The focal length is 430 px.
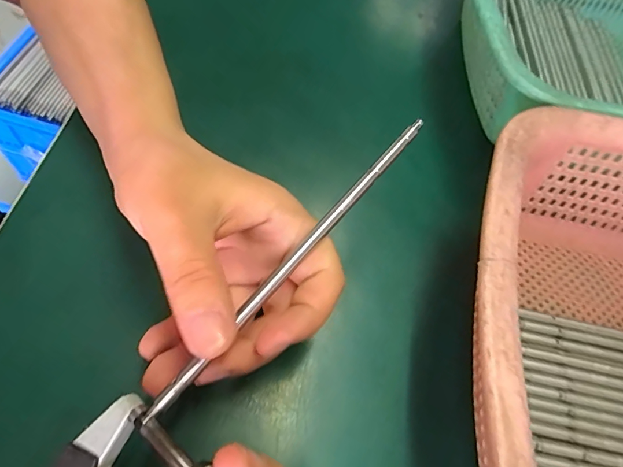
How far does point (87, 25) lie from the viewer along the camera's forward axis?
0.21 meters

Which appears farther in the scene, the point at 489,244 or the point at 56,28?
the point at 56,28

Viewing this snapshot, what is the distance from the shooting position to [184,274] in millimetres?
145

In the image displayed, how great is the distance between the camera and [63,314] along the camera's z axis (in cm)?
22.1

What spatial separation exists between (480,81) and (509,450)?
233 millimetres

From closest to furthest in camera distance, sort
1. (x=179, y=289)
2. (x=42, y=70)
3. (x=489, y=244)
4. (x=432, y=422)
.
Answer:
1. (x=179, y=289)
2. (x=489, y=244)
3. (x=432, y=422)
4. (x=42, y=70)

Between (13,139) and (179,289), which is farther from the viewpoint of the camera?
(13,139)

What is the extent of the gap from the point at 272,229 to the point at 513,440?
11.1 cm

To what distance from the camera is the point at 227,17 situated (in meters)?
0.69

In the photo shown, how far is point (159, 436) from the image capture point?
0.14m

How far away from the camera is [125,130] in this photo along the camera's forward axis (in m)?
0.18

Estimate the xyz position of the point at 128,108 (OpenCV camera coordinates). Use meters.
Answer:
(-0.080, -0.054, 0.186)

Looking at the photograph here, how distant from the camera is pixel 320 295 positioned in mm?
167

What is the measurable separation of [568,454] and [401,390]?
0.247 ft

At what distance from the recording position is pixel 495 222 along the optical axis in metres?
0.17

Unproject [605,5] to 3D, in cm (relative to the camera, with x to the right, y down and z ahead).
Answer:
(25.4, -19.7, 37.0)

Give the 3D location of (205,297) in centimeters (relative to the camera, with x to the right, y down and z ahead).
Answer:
(-3.6, 2.2, 14.3)

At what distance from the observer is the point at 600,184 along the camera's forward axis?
234 millimetres

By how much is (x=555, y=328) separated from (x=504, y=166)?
9.9 centimetres

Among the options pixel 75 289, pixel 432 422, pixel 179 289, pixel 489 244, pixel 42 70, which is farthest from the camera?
pixel 42 70

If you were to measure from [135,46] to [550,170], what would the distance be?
0.745 feet

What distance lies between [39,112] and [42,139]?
0.05 metres
